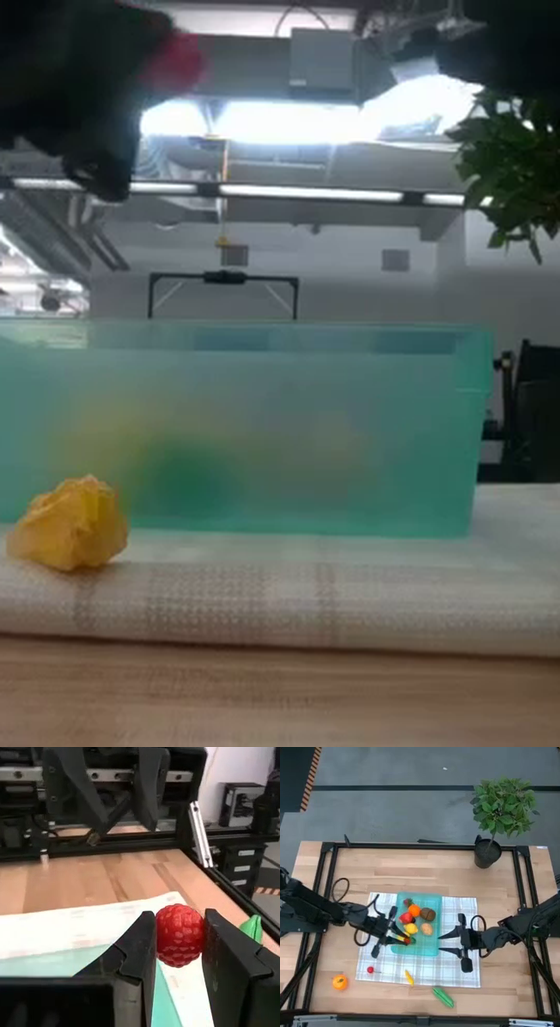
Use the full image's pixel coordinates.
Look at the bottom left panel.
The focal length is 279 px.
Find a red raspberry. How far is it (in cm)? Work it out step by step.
Pixel: (179, 935)
Endpoints: (179, 903), (181, 967)
Apparent span = sqrt((181 - 179)^2 + (967 - 903)^2) = 64 px
Physical span: about 2.2 cm
Distance = focal length * physical span / apparent span = 279 * 2.2 / 64 = 9.6 cm
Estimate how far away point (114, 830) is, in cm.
69.3
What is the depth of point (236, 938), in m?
0.079
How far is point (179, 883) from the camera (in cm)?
51.2
